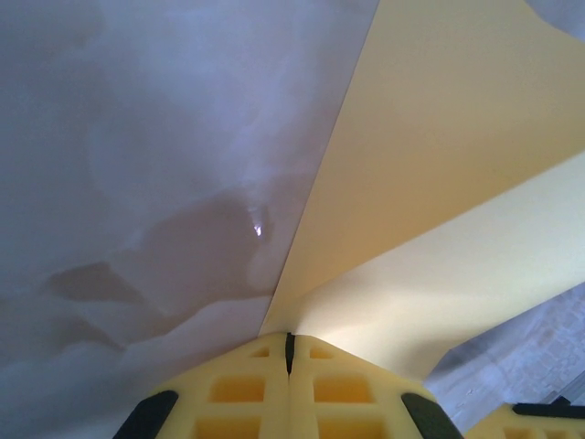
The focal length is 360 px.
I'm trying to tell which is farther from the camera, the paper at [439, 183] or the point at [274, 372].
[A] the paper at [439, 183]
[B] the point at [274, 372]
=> [A] the paper at [439, 183]
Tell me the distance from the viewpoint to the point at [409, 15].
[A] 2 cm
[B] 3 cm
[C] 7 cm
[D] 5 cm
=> [C] 7 cm
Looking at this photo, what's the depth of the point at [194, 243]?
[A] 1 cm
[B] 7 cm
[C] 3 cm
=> [B] 7 cm
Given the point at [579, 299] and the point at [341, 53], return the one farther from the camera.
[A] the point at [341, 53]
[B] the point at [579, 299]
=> [B] the point at [579, 299]
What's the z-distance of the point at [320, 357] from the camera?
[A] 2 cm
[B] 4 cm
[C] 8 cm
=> [C] 8 cm
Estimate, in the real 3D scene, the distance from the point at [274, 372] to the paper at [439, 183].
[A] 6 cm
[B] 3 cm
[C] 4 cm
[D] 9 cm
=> [A] 6 cm
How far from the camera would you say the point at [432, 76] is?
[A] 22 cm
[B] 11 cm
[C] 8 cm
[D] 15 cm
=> [C] 8 cm
